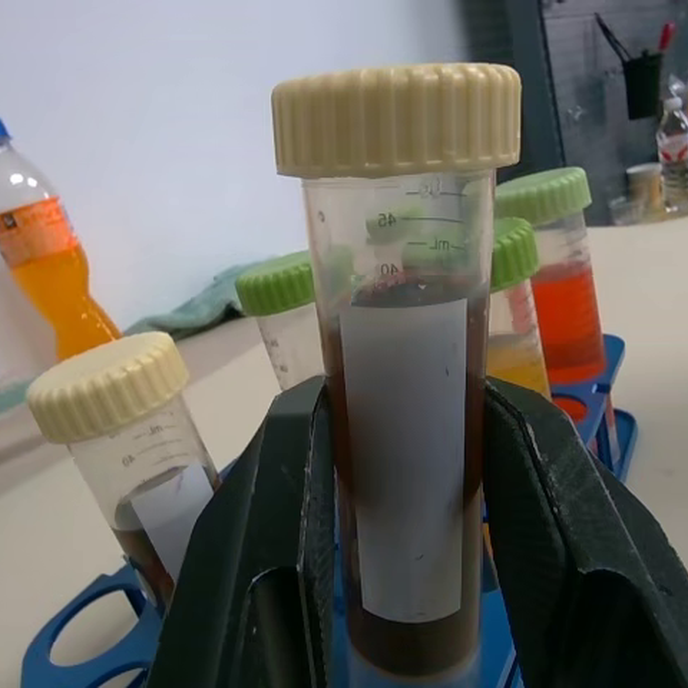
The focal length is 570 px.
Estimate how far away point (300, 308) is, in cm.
17.2
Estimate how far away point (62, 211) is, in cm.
48.7
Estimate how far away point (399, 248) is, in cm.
7.2
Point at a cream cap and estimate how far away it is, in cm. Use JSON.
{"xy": [419, 118], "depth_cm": 6.3}
